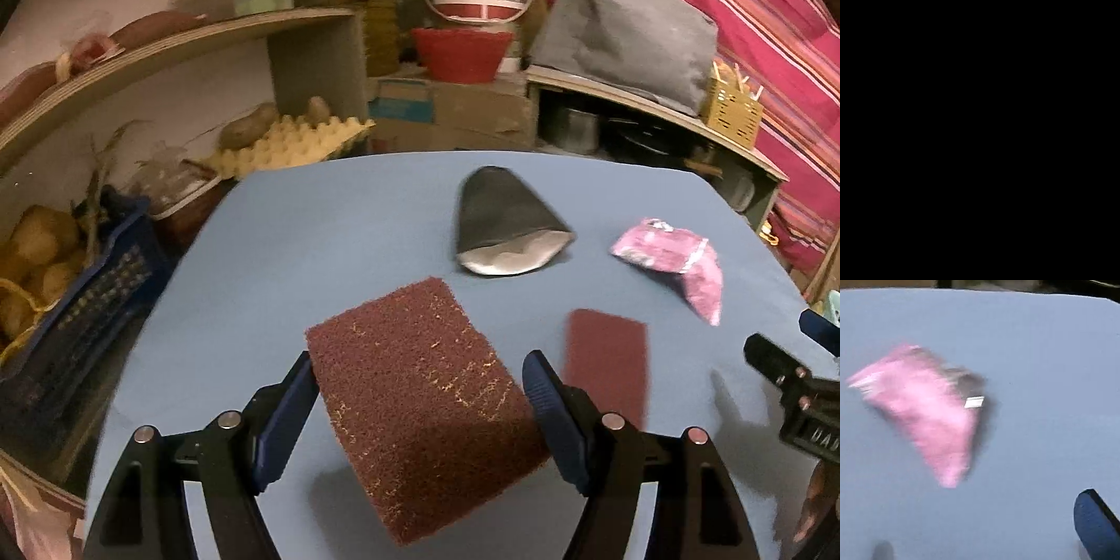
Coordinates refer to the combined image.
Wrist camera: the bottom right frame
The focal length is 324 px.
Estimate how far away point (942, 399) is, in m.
0.186
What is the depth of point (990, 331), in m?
0.315
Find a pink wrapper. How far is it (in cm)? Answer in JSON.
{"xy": [929, 410], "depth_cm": 18.6}
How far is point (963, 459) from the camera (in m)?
0.186
